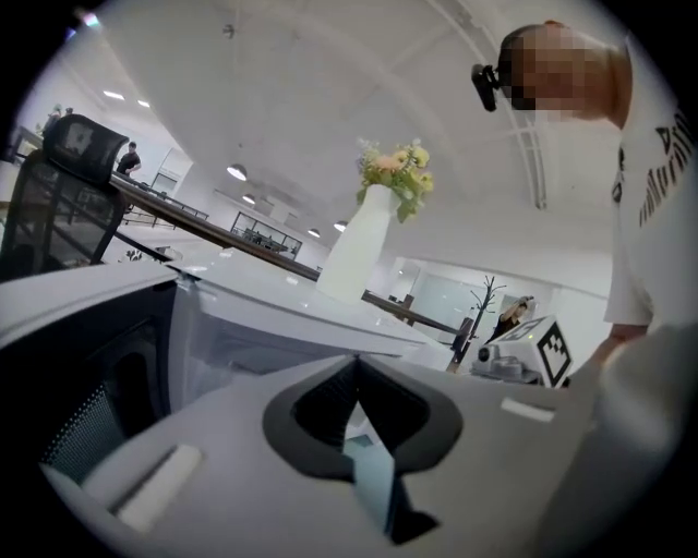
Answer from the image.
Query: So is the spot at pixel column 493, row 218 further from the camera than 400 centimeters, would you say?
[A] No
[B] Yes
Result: [A]
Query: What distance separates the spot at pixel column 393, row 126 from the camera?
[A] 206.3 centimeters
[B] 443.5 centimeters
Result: [A]
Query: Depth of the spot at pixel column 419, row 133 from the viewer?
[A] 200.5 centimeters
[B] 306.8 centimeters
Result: [A]
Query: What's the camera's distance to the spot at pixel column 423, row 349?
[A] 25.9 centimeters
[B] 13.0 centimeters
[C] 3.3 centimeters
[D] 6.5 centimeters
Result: [A]
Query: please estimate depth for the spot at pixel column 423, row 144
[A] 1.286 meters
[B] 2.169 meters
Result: [B]
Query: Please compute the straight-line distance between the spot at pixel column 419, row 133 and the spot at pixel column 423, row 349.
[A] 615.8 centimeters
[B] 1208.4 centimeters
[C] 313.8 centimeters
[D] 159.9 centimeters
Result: [C]
